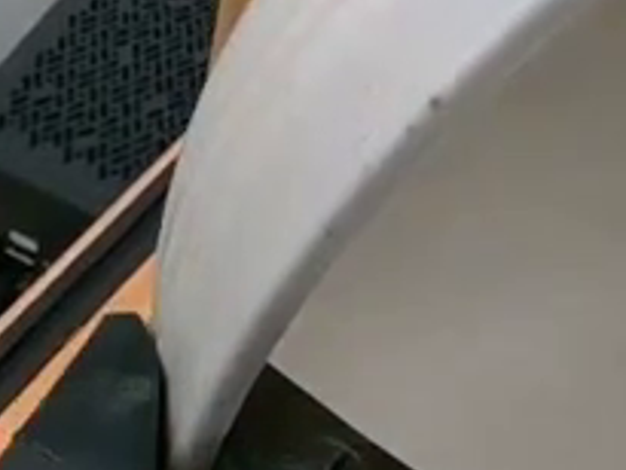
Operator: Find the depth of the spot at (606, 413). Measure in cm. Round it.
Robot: Approximately 16 cm
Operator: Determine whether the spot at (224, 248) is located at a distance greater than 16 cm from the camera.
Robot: No
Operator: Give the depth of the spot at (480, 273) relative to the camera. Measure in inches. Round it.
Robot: Approximately 5 in
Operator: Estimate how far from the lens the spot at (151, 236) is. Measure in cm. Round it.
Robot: Approximately 36 cm
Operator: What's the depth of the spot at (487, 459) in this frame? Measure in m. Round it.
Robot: Approximately 0.15 m
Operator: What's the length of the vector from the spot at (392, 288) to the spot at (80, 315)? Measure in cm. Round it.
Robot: Approximately 22 cm
